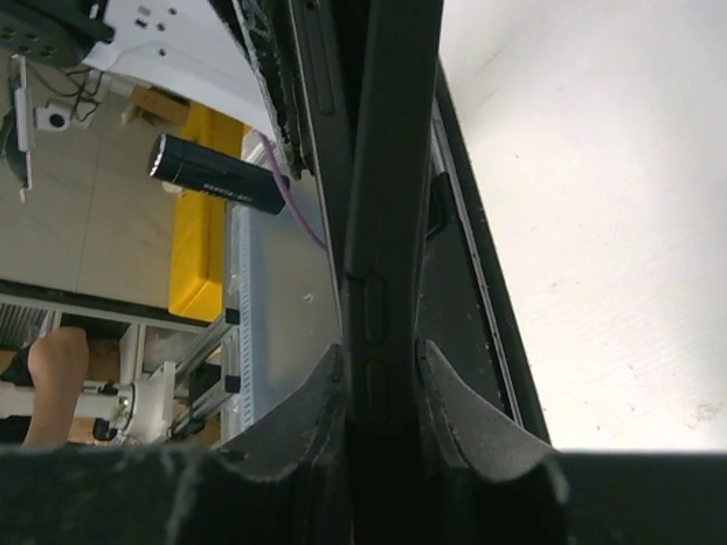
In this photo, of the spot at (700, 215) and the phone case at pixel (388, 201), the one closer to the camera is the phone case at pixel (388, 201).
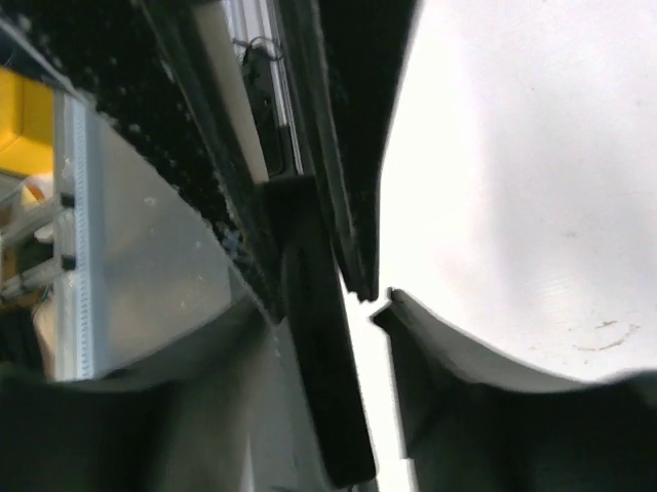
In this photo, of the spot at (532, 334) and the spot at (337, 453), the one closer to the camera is the spot at (337, 453).
